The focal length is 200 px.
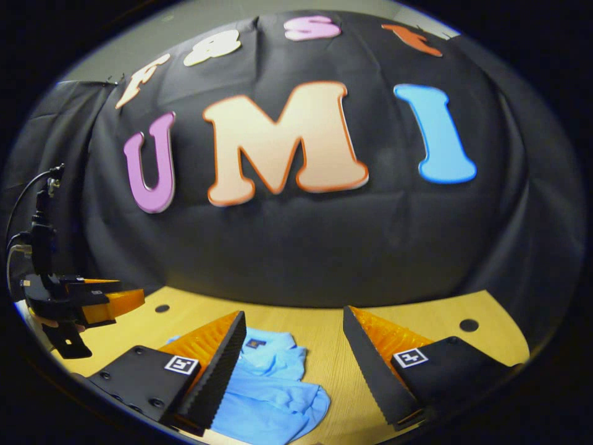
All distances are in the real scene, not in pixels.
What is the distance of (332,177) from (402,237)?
201 mm

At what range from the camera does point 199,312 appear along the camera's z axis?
18.21 inches

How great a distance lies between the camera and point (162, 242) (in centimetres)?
50.7

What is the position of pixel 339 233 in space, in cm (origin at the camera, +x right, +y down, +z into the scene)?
(8.7, 2.5, 39.5)

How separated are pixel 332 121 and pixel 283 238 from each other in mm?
303

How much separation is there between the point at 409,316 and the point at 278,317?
1.043ft

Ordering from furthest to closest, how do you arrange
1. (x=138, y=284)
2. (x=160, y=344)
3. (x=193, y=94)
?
(x=138, y=284) → (x=193, y=94) → (x=160, y=344)

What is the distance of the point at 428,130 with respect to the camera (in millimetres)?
317

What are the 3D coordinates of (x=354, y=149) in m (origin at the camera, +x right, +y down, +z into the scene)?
(0.117, -0.165, 0.360)

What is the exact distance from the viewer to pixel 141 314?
412 mm

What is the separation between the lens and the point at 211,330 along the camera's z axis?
0.327 feet

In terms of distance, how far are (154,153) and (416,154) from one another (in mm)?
665

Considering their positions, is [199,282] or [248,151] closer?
[248,151]

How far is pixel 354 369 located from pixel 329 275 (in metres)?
0.240

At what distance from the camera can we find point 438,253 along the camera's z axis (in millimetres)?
354

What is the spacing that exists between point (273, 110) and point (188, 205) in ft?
1.115

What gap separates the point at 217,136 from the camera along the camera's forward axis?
1.318 ft

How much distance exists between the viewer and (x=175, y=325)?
1.275ft

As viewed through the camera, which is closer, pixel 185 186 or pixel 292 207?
pixel 292 207

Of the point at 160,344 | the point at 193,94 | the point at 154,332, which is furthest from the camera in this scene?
the point at 193,94

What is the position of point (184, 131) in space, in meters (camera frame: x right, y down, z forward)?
(-0.299, -0.281, 0.415)

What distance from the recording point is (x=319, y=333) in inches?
14.29

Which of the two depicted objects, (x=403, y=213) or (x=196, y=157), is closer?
(x=403, y=213)
